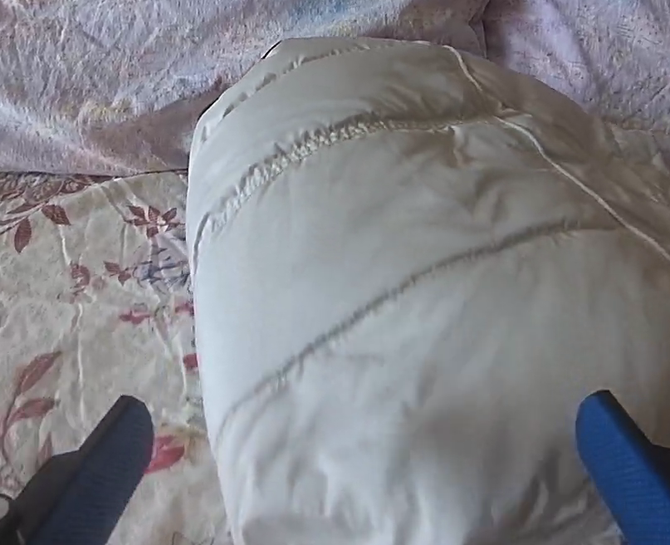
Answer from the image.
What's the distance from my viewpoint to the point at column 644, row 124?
399 mm.
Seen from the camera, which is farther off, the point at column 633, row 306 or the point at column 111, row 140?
The point at column 111, row 140.
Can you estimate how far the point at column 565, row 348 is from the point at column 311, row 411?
76 mm.
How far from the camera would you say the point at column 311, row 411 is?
146 mm.
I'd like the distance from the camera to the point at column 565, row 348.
132 mm.
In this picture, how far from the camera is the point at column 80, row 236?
336 mm.
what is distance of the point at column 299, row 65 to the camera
254 mm.
